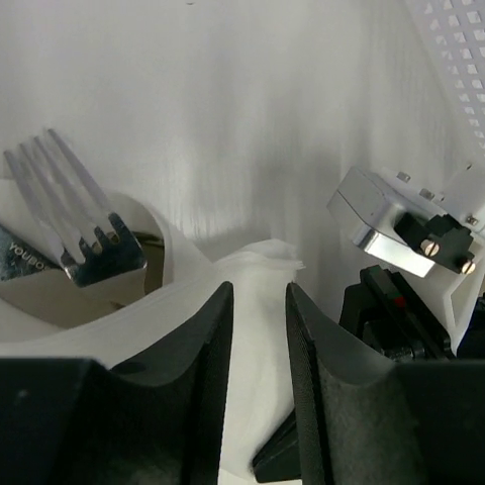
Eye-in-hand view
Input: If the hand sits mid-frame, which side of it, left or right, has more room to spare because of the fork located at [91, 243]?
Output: Right
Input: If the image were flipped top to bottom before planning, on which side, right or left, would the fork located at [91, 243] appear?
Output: Left
